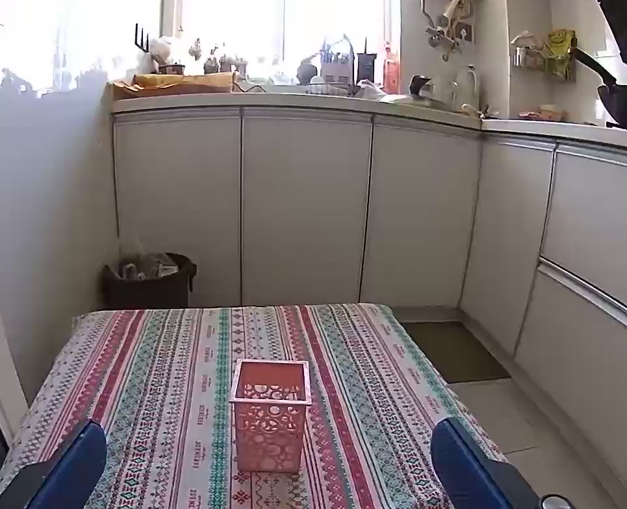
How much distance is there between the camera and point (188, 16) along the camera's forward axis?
159.1 centimetres

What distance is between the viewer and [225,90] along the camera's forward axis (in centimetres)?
110.7

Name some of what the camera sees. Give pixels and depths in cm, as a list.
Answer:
- striped tablecloth [154,408]: 45.4 cm
- pink perforated holder [271,417]: 35.4 cm

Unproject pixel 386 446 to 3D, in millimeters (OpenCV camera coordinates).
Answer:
(91, 221, 426)

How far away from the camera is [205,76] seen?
1316 mm

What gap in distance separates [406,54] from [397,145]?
29.03 inches

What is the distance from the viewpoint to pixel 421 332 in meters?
1.372

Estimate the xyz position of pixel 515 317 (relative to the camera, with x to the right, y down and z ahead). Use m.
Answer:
(0.611, 0.168, 1.089)

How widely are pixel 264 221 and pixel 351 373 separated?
74.5cm

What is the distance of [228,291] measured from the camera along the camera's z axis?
50.42 inches

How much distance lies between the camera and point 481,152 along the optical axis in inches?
50.26

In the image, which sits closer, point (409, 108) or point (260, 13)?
point (409, 108)

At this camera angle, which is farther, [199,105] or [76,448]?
[199,105]

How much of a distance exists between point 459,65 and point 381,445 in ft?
5.889

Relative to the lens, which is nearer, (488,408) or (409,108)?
(488,408)

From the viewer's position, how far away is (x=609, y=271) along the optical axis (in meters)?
0.730

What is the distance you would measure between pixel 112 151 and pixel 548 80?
1.739m

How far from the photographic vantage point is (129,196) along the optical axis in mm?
1141
